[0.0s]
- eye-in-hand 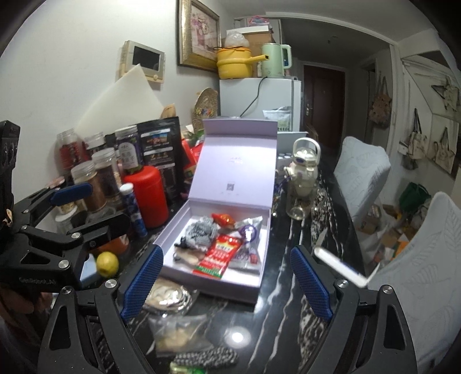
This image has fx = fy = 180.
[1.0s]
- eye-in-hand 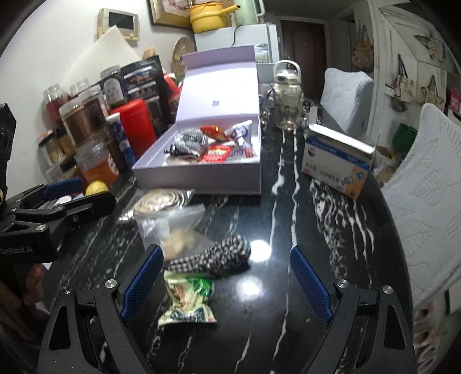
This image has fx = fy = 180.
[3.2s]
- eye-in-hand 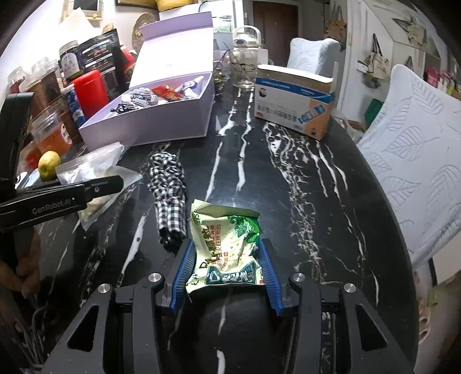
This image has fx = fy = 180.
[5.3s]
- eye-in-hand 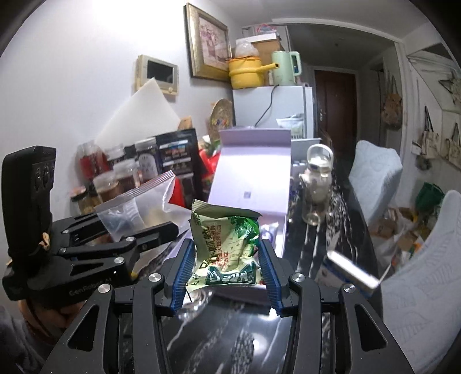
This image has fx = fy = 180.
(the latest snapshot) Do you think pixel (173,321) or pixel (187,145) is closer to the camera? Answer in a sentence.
Pixel (173,321) is nearer the lens.

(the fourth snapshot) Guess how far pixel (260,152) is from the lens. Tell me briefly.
52.5 centimetres, roughly.

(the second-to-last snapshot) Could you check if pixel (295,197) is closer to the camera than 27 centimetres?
Yes.

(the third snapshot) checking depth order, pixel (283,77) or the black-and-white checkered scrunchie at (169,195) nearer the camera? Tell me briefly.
Looks like the black-and-white checkered scrunchie at (169,195).

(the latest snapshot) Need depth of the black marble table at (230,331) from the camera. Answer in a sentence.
That's 24.0 centimetres.

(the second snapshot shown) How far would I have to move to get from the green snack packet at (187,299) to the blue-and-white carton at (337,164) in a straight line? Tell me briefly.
~27.6 centimetres

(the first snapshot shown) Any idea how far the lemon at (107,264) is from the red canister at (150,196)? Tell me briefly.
About 20.0 centimetres.

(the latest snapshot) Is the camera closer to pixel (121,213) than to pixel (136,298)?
No.

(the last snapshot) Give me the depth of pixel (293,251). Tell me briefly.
About 39.5 centimetres.

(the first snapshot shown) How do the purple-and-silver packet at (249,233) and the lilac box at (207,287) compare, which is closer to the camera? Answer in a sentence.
The lilac box is the nearer one.

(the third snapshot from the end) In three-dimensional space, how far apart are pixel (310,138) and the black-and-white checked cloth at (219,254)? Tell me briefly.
About 22.7 centimetres.

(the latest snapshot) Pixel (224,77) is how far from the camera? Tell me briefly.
Depth: 97.9 centimetres.

